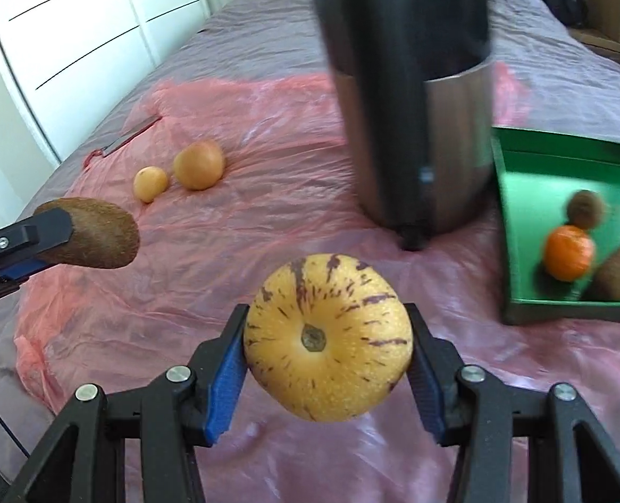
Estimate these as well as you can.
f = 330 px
| range to the kettle located at x=415, y=99 (centimeters) | 13.4 |
| straight-line distance the kettle located at x=415, y=99 to pixel x=399, y=448 (centimeters) | 19.2 |
| pixel x=134, y=218 distance from lens (centimeters) | 39.6 |
| depth offset pixel x=295, y=64 relative to pixel x=208, y=321 (centimeters) | 33.4 |
| shallower of the striped melon located at x=328, y=338 and pixel x=399, y=448 | striped melon located at x=328, y=338 |
| pixel x=95, y=347 distance from lens (centimeters) | 25.8 |
